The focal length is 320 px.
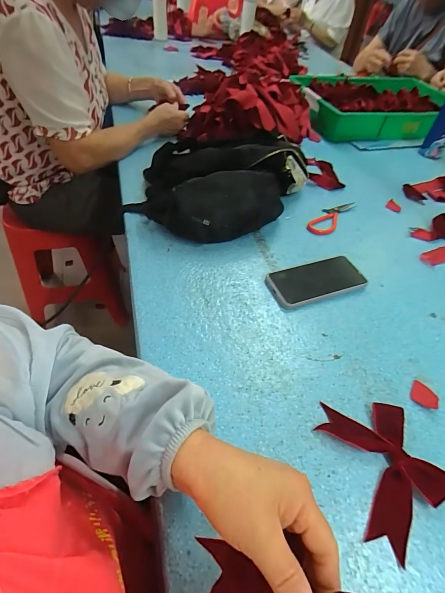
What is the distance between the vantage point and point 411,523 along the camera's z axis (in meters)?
0.325

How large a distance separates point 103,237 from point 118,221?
73mm

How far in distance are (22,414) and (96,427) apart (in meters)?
0.062

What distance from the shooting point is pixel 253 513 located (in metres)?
0.204

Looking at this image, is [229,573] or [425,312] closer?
[229,573]

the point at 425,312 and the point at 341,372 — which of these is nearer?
the point at 341,372

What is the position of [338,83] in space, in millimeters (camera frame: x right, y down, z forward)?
(382, -702, 1054)

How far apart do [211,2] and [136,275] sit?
1692mm

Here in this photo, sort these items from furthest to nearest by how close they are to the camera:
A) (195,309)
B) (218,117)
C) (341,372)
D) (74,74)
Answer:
(218,117) → (74,74) → (195,309) → (341,372)

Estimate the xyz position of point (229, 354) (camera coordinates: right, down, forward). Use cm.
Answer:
(1.0, 8.0, 44.4)

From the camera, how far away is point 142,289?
50.6 centimetres

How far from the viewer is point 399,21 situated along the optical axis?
4.386 feet

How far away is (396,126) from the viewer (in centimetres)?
96.7

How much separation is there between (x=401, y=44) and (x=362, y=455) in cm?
174.0

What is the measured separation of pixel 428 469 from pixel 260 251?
0.396m

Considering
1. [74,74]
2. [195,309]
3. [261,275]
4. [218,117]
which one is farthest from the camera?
[218,117]

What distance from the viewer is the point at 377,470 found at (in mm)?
357

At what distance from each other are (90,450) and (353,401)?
0.312m

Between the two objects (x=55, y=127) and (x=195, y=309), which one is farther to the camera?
(x=55, y=127)

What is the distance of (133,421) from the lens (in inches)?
10.28

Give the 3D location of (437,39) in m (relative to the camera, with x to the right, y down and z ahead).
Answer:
(0.858, -1.025, 1.273)

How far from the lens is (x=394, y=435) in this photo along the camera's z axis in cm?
36.9

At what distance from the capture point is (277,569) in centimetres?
19.7
